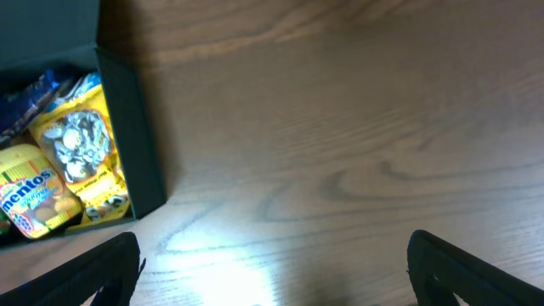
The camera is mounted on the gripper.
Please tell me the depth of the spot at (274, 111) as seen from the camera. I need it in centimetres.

35.6 centimetres or so.

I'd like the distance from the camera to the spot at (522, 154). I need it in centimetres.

The spot at (522, 154) sits about 35.8 centimetres away.

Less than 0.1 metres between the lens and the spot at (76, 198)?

No

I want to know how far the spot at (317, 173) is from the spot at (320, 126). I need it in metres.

About 0.062 metres, straight-line.

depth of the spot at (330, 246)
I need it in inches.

I'd say 14.3 inches.

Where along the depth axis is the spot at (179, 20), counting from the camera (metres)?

Approximately 0.351 metres.

